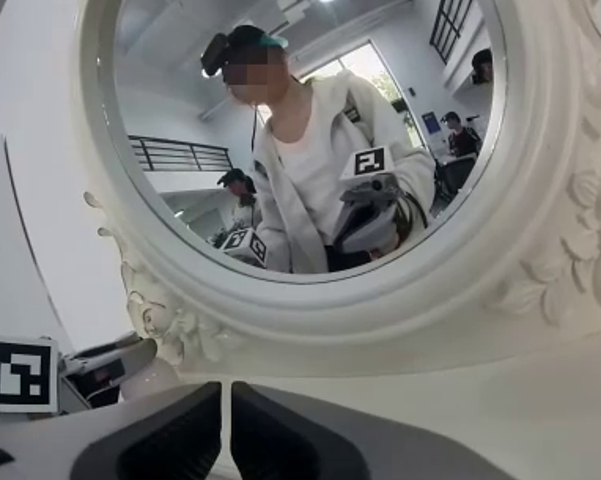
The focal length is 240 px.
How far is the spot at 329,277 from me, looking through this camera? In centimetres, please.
Its depth is about 22.2 centimetres.
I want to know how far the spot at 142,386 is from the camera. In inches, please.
The spot at 142,386 sits about 7.6 inches away.
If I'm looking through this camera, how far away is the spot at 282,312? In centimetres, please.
Close to 20.9 centimetres.
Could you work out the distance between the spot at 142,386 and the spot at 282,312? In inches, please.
I'd say 7.3 inches.
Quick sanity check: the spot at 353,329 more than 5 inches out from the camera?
Yes.
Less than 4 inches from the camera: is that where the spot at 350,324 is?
No.
